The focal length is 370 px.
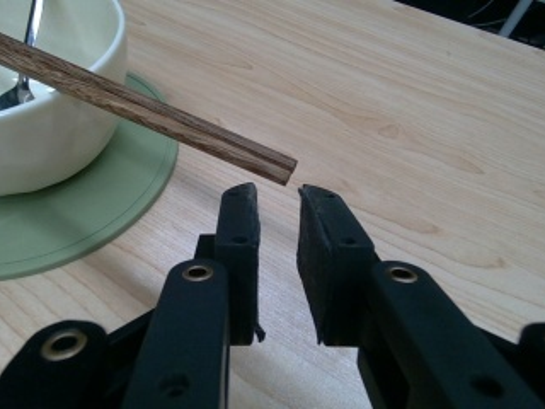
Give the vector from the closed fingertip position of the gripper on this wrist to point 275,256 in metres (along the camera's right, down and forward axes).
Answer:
(0.000, 0.018, 0.059)

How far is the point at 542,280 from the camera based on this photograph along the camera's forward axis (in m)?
0.183

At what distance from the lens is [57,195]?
6.74 inches

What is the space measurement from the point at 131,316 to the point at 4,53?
10.5 cm

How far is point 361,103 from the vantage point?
0.815ft

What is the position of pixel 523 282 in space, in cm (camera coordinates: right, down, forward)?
(11.8, 3.6, 18.1)

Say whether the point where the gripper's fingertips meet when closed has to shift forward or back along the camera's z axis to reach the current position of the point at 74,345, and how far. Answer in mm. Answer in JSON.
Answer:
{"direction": "back", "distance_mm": 56}

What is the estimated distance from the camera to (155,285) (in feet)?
0.514

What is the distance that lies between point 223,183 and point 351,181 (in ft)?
0.228

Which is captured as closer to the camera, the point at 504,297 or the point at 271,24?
the point at 504,297

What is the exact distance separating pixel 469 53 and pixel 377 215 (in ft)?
0.639

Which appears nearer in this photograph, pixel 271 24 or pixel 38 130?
pixel 38 130

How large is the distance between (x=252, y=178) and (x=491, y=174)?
139mm

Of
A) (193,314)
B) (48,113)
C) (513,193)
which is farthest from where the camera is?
(513,193)

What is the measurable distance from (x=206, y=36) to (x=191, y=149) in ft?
0.390

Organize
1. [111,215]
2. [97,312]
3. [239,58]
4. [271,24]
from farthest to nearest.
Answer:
[271,24] > [239,58] > [111,215] > [97,312]

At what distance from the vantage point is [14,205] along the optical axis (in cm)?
16.5

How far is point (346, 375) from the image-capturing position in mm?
145

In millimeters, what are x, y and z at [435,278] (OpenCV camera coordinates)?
(75, 34, 176)

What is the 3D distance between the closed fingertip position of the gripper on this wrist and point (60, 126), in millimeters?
89

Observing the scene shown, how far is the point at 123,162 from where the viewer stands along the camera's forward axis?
7.38 inches

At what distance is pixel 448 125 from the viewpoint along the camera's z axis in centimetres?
24.5

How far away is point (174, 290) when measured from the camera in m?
0.066

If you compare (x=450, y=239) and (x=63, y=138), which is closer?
(x=63, y=138)

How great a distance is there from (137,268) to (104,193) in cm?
4.3

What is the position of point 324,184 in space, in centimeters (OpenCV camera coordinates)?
(2.8, -1.1, 20.2)

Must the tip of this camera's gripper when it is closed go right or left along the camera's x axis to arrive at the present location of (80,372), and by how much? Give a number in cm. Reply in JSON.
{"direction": "left", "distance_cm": 2.9}
